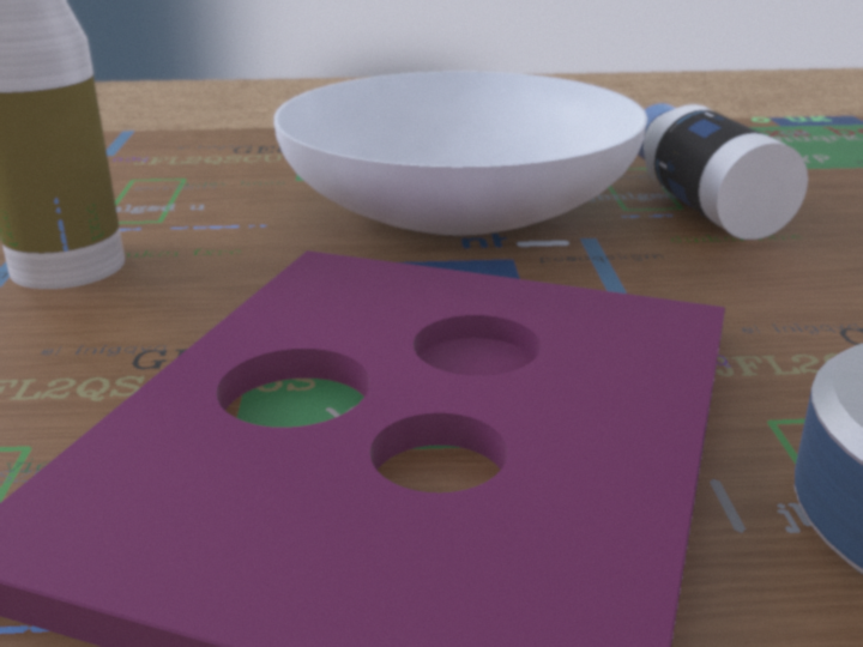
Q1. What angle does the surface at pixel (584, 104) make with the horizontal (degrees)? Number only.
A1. 74

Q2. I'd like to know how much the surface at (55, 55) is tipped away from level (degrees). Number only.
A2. 89

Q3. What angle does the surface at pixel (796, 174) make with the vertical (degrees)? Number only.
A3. 0

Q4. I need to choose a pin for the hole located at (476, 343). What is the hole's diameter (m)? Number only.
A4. 0.04

